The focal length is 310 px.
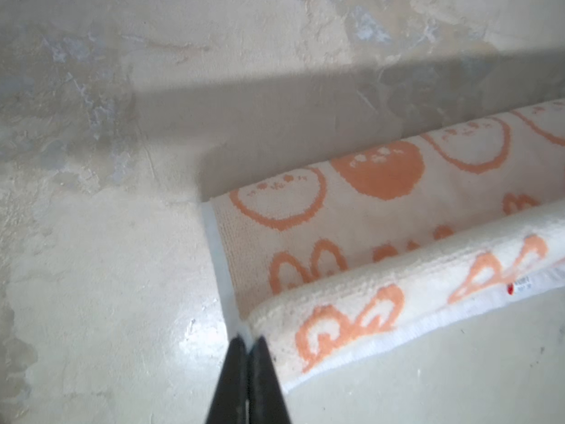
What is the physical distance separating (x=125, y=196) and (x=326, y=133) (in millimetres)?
121

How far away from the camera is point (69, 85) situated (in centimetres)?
14.3

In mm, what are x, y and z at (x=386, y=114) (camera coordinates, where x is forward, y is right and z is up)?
(193, 63, 57)

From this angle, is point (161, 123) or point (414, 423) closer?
point (161, 123)

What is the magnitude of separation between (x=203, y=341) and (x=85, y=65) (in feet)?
0.531

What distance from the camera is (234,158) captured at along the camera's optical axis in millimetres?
173

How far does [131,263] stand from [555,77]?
0.973ft

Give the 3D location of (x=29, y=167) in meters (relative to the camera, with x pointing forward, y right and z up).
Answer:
(0.146, -0.132, 0.022)

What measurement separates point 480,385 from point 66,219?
0.307 meters

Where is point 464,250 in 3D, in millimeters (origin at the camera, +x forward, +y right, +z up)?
(121, 66, -12)

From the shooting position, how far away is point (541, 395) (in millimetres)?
278

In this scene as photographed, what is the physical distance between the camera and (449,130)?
180mm

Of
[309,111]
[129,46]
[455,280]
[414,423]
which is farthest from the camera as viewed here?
[414,423]

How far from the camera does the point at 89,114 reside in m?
0.148

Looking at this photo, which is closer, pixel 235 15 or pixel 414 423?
pixel 235 15

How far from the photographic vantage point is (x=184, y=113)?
0.161 m

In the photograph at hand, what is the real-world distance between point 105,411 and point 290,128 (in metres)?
0.194

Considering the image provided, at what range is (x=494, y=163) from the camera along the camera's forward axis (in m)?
0.168

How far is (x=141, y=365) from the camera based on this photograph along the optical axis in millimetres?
185

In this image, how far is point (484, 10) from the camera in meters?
0.195

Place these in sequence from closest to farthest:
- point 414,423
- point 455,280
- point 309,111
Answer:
point 455,280 < point 309,111 < point 414,423

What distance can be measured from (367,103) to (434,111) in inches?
1.84

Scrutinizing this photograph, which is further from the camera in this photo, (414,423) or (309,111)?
(414,423)
